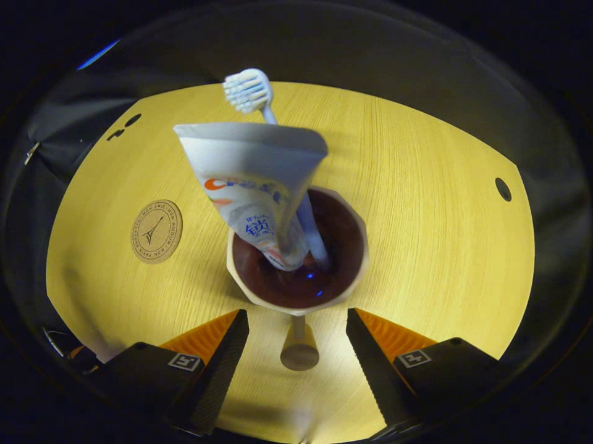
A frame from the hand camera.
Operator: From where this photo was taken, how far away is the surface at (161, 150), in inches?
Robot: Roughly 10.0 in.
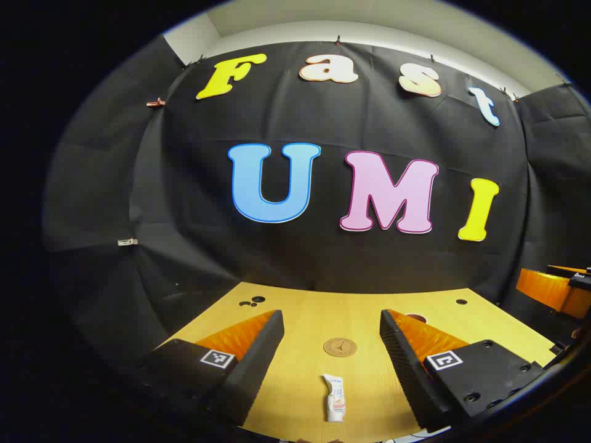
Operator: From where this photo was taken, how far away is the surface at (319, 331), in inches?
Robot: Roughly 18.8 in.
